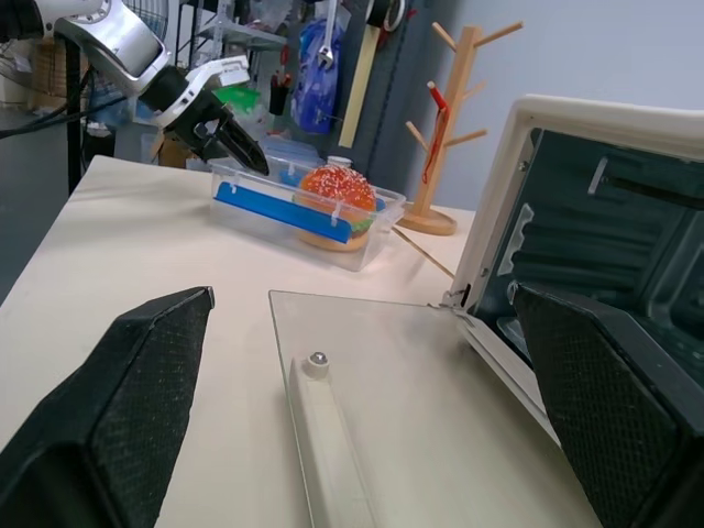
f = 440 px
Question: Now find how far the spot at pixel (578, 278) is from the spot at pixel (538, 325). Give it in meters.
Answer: The straight-line distance between the spot at pixel (538, 325) and the spot at pixel (578, 278) is 0.293 metres.

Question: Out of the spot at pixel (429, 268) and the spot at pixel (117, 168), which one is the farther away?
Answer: As for the spot at pixel (429, 268) and the spot at pixel (117, 168), the farther away is the spot at pixel (117, 168).

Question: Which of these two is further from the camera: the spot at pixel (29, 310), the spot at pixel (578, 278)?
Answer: Out of the spot at pixel (29, 310) and the spot at pixel (578, 278), the one further from the camera is the spot at pixel (578, 278).

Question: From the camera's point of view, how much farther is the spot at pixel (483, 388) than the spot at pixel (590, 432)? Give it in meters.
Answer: From the viewpoint, the spot at pixel (483, 388) is farther than the spot at pixel (590, 432) by approximately 0.219 metres.

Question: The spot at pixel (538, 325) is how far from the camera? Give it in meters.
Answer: The spot at pixel (538, 325) is at a depth of 0.092 metres.

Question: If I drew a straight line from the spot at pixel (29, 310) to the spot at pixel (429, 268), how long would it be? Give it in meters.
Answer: The real-world distance between the spot at pixel (29, 310) and the spot at pixel (429, 268) is approximately 0.381 metres.

